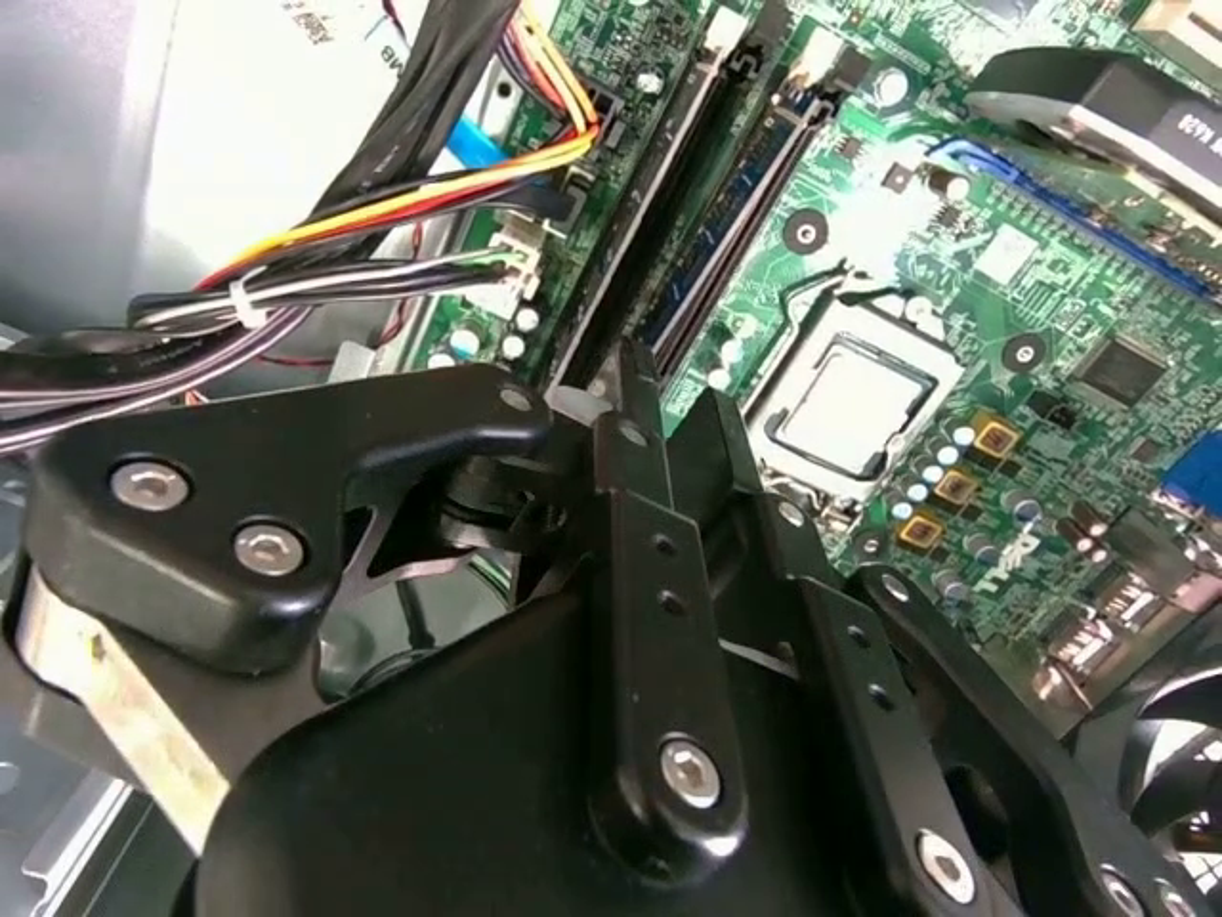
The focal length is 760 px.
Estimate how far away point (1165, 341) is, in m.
0.215
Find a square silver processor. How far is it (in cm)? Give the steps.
Pixel: (854, 390)
Edges: (791, 476), (904, 325)
Size in pixels = √((904 − 791)² + (476 − 325)²) = 189 px
Real size ≈ 5.4 cm
Depth = focal length × real size ÷ size in pixels = 760 × 5.4 ÷ 189 = 21.7 cm
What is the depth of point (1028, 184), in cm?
18.1
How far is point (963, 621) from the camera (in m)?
0.265
